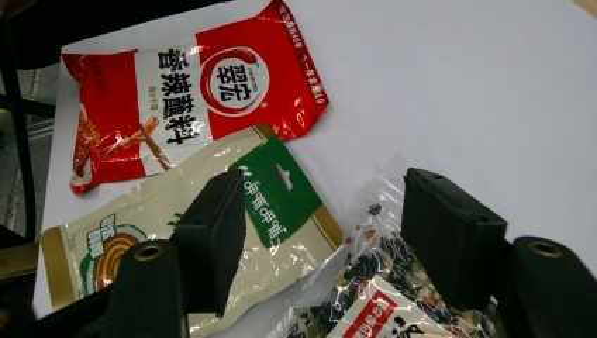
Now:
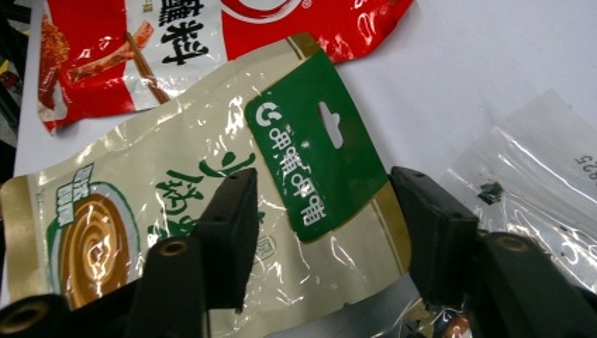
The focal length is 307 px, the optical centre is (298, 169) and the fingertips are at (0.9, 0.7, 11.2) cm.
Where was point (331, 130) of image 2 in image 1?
[284, 180]
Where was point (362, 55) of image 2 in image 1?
[300, 135]
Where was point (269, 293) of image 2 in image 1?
[249, 284]
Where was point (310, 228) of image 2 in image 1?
[274, 239]
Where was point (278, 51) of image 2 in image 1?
[247, 135]
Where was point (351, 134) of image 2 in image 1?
[297, 182]
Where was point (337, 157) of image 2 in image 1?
[289, 195]
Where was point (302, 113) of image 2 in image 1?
[265, 171]
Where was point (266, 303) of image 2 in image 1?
[247, 291]
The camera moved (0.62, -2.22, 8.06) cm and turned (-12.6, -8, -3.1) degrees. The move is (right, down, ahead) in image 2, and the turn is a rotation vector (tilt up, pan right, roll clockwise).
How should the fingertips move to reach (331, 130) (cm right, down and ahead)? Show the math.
In image 1: (284, 180)
Lens distortion: small
Corrected for the turn = (284, 180) rotated by (12.6, 8, 3.1) degrees = (329, 112)
Parallax in y = 112 − 130 = -18 px
Pixels from centre = 112 − 169 = -57 px
Depth = (focal length × move down − pixels from centre × move ahead) / parallax = (307 × (-2.22) − (-57) × 8.06) / (-18) = (-681.54 − (-459.42)) / (-18) = -222.12 / (-18) = 12.3 cm
Right of the camera = (x − centre x) × depth / focal length = (331 − 298) × 12.3 / 307 = 1.3 cm
Down from the camera = (y − centre y) × depth / focal length = (130 − 169) × 12.3 / 307 = -1.6 cm
Offset = (right, down, depth) − fingertips = (1.3, -1.6, 12.3) − (0.9, 0.7, 11.2) = (0.4, -2.3, 1.1) cm
Between the fingers? no
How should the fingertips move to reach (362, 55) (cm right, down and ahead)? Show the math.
In image 1: (300, 135)
Lens distortion: small
Corrected for the turn = (300, 135) rotated by (12.6, 8, 3.1) degrees = (348, 64)
Parallax in x = 348 − 362 = -14 px
Pixels from centre = 348 − 298 = 50 px
Depth = (focal length × move right − pixels from centre × move ahead) / parallax = (307 × 0.62 − 50 × 8.06) / (-14) = (190.34 − 403) / (-14) = -212.66 / (-14) = 15.2 cm
Right of the camera = (x − centre x) × depth / focal length = (362 − 298) × 15.2 / 307 = 3.2 cm
Down from the camera = (y − centre y) × depth / focal length = (55 − 169) × 15.2 / 307 = -5.6 cm
Offset = (right, down, depth) − fingertips = (3.2, -5.6, 15.2) − (0.9, 0.7, 11.2) = (2.3, -6.3, 4.0) cm
Between the fingers? no
